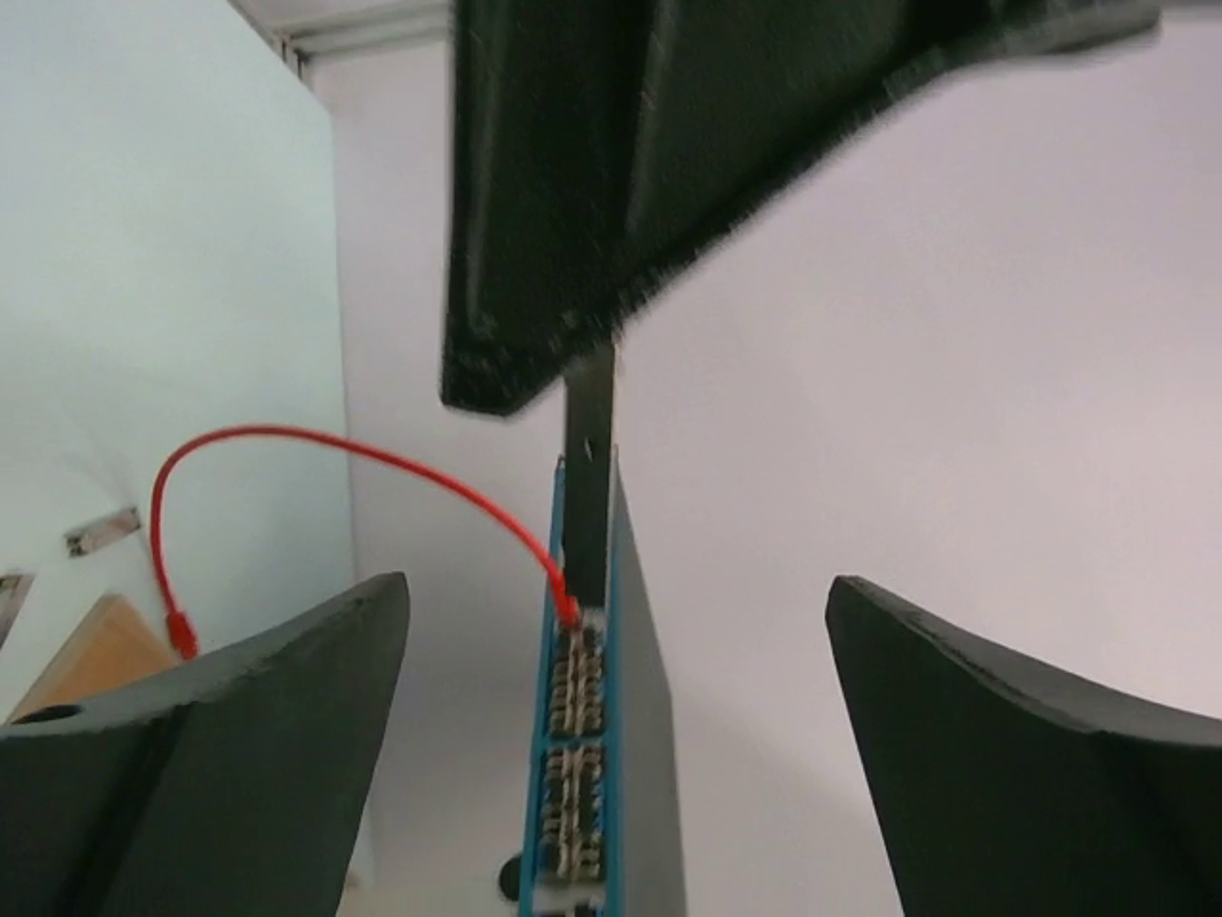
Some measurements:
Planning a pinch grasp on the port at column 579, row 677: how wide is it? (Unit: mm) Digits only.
28
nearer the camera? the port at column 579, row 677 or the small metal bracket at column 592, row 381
small metal bracket
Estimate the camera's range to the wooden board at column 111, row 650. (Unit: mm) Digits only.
431
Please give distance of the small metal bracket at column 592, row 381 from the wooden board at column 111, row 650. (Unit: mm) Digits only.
446
